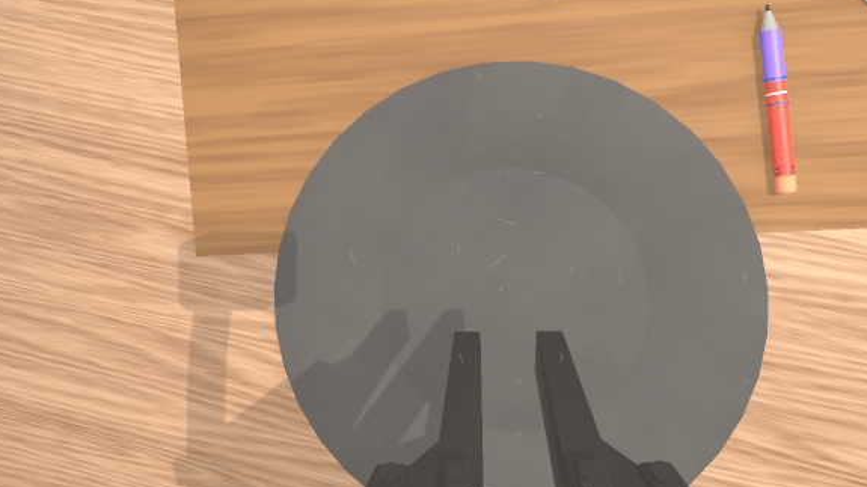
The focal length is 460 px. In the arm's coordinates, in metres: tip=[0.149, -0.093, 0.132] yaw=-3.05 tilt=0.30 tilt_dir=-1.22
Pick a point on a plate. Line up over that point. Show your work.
Plate: pixel (508, 258)
Spot straight below the gripper: (508, 281)
Gap right in the picture: about 0.000 m
Gap up in the picture: about 0.012 m
Picture right, in the arm's axes = (cos(yaw), sin(yaw)) = (cos(-3.05), sin(-3.05)) = (-0.996, -0.091)
Picture up, in the arm's axes = (-sin(yaw), cos(yaw)) = (0.091, -0.996)
Move = gap right * picture right + gap up * picture up = 0.000 * (-0.996, -0.091) + 0.012 * (0.091, -0.996) = (0.001, -0.012) m
Goal = tip + move = (0.149, -0.093) + (0.001, -0.012) = (0.150, -0.105) m
Length of the move = sqrt(0.001^2 + (-0.012)^2) = 0.012 m
Lined up to begin with (within 0.02 m)? 0.012 < 0.02, so yes
